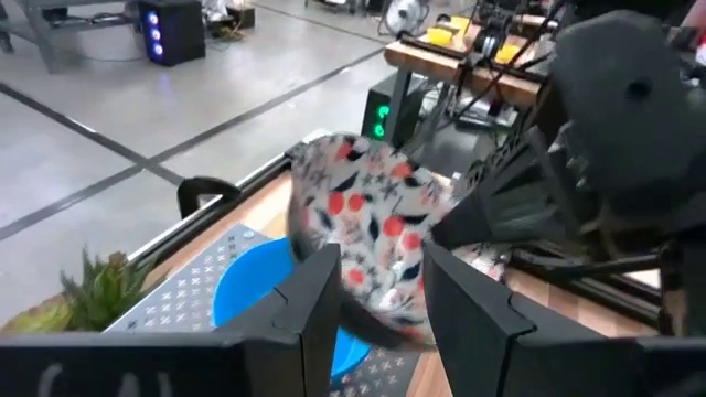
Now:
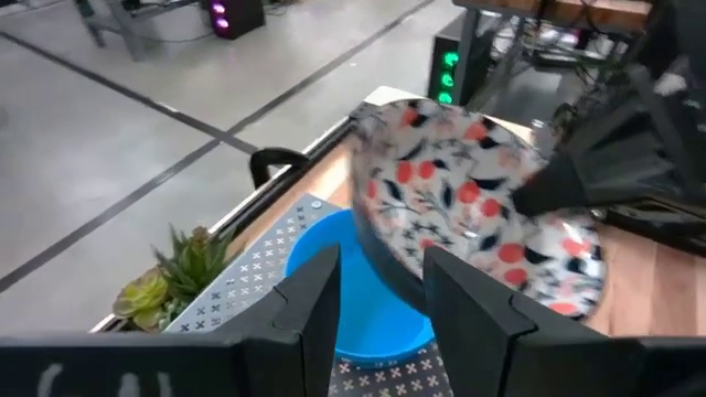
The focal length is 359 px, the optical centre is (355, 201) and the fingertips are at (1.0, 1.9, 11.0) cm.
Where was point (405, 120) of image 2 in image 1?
[340, 154]
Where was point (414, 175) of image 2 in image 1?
[344, 207]
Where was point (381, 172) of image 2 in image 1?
[314, 201]
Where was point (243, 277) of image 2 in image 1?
[164, 305]
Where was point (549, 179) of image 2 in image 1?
[462, 216]
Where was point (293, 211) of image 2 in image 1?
[225, 240]
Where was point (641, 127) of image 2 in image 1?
[535, 177]
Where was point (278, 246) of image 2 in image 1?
[206, 274]
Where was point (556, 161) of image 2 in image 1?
[468, 201]
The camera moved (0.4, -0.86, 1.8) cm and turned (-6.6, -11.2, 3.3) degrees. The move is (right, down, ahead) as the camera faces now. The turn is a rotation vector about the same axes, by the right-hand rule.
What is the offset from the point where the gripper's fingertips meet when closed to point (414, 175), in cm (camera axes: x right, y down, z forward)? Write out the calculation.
In image 1: (344, 207)
Lens distortion: small, but there's too little parallax to triangulate reliably
Estimated depth ≈ 20.0 cm
Right of the camera = (x - centre x) × depth / focal length = (414 - 355) × 20.0 / 359 = 3.3 cm
Down from the camera = (y - centre y) × depth / focal length = (175 - 201) × 20.0 / 359 = -1.4 cm
Offset = (right, down, depth) - fingertips = (3.3, -1.4, 20.0) - (1.0, 1.9, 11.0) = (2.3, -3.3, 9.0) cm
Between the fingers? no
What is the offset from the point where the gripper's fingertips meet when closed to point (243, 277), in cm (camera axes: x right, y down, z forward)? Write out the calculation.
In image 1: (164, 305)
Lens distortion: small
With the camera's turn undone = (164, 305) rotated by (6.6, 11.2, -3.3) degrees = (255, 263)
Disparity in y = 263 - 277 = -14 px
Pixels from centre = 263 - 201 = 62 px
Depth = (focal length × move down - pixels from centre × move ahead) / disparity = (359 × (-0.86) - 62 × 1.8) / (-14) = (-308.74 - 111.6) / (-14) = -420.34 / (-14) = 30.0 cm
Right of the camera = (x - centre x) × depth / focal length = (243 - 355) × 30.0 / 359 = -9.4 cm
Down from the camera = (y - centre y) × depth / focal length = (277 - 201) × 30.0 / 359 = 6.4 cm
Offset = (right, down, depth) - fingertips = (-9.4, 6.4, 30.0) - (1.0, 1.9, 11.0) = (-10.4, 4.5, 19.0) cm
Between the fingers? no
